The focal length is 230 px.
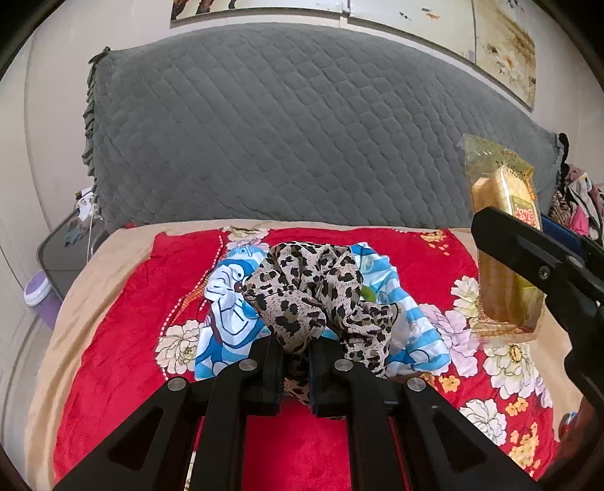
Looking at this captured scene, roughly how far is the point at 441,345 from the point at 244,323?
0.300 meters

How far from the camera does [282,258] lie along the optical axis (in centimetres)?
11.7

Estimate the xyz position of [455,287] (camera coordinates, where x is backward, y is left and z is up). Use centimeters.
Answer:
(-40.9, -33.2, -6.0)

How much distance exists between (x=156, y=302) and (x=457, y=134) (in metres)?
0.917

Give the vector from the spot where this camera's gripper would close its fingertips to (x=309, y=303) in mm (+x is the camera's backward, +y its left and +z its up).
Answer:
(33, -5, 16)

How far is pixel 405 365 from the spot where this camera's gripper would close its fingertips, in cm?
24.4

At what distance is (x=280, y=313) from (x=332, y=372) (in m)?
0.032

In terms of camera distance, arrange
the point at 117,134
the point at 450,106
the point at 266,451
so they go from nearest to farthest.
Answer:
the point at 266,451 → the point at 117,134 → the point at 450,106

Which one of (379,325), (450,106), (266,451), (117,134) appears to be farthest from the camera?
(450,106)

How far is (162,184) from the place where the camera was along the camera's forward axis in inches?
21.51

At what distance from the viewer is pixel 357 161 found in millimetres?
579

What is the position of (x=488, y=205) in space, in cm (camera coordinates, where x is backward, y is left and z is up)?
(-7.7, -8.6, 2.4)

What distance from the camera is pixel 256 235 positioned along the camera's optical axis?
0.545 m

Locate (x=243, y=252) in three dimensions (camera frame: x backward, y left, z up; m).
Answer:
(-0.434, 0.105, 0.013)

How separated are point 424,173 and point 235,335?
67.1cm

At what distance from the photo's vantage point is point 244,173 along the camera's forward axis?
57.0 centimetres

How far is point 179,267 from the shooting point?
1.427ft

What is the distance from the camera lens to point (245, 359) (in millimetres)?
82

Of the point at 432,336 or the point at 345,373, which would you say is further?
the point at 432,336

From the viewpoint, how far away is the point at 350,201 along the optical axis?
635mm

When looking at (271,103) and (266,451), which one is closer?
(266,451)

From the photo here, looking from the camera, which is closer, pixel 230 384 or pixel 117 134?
pixel 230 384

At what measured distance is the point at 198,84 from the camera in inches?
16.93

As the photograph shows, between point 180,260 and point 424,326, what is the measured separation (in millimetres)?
473

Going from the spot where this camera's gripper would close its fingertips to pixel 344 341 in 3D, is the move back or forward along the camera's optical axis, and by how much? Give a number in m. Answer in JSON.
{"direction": "back", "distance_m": 0.032}

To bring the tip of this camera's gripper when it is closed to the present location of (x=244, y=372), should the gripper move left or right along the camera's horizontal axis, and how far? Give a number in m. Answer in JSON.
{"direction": "left", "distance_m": 0.019}

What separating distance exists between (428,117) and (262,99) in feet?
1.551
